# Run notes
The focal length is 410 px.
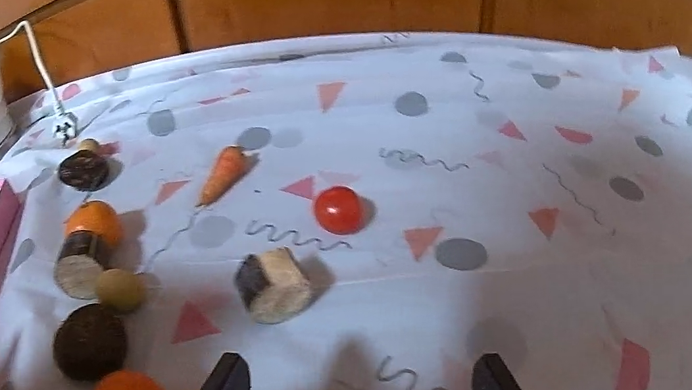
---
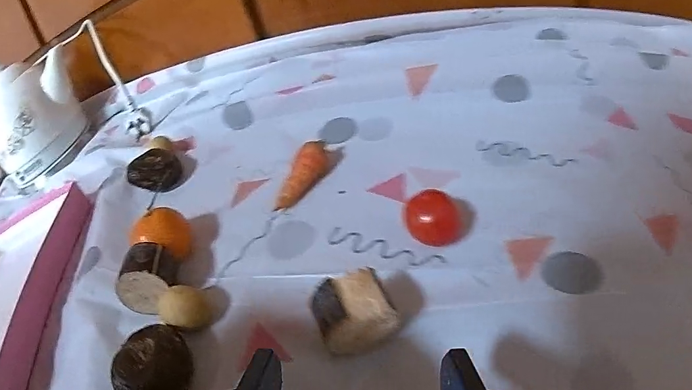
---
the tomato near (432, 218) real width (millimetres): 30
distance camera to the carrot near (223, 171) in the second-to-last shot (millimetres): 282
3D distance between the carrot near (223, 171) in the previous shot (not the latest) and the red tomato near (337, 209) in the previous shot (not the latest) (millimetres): 103
